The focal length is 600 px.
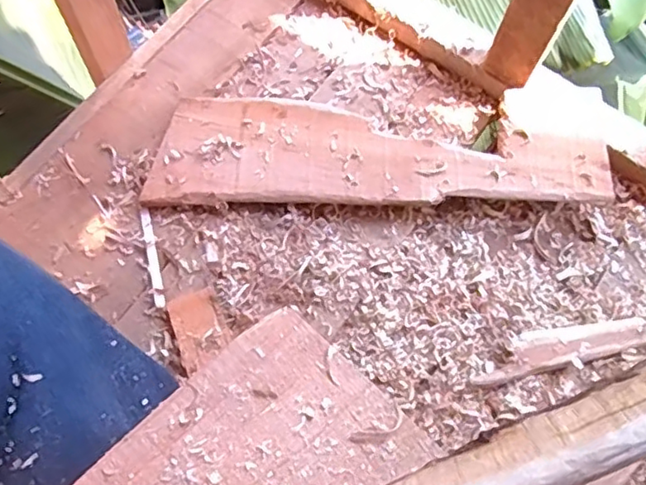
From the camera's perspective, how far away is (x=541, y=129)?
0.614 meters

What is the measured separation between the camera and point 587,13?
1244 mm

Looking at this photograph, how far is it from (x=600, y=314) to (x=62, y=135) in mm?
580

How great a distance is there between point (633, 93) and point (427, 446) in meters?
1.931

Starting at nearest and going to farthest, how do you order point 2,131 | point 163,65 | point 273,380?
point 273,380
point 163,65
point 2,131

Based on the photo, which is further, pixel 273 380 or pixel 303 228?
pixel 303 228

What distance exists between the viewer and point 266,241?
613 mm

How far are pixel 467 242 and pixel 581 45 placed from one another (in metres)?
0.828

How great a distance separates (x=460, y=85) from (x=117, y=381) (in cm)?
48.6

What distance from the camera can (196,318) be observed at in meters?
0.570

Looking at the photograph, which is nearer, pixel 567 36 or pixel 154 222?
pixel 154 222

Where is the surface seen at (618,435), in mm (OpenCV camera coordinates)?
(78, 51, 156)

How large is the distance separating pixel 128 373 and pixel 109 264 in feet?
0.750

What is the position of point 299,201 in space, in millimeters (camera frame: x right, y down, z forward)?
(-23, -41, 608)

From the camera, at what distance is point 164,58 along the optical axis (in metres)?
0.691

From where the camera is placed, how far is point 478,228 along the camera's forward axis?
2.038 ft

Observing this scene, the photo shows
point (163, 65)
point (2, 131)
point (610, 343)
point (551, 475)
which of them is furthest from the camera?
point (2, 131)

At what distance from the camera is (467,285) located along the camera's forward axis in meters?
0.597

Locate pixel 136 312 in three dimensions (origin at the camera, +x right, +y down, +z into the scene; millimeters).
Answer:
(-179, 67, 585)

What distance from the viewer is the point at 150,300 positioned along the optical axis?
1.920 ft

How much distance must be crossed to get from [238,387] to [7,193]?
389mm

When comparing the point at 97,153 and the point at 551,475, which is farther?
the point at 97,153

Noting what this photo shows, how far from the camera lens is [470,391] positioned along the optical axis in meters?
0.555
